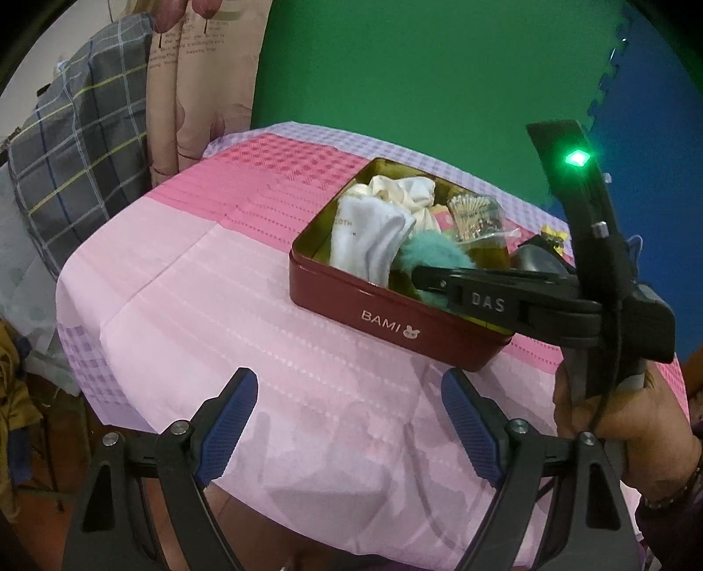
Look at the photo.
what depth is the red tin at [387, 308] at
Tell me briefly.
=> The camera is separated from the red tin at [387, 308] by 182 millimetres.
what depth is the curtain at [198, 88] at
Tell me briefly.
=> The camera is separated from the curtain at [198, 88] by 357 millimetres.
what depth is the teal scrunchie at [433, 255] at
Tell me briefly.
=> The camera is separated from the teal scrunchie at [433, 255] by 203 millimetres.
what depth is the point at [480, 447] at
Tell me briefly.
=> The camera is separated from the point at [480, 447] by 70 millimetres.
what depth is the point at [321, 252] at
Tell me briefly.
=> The camera is separated from the point at [321, 252] by 254 millimetres.
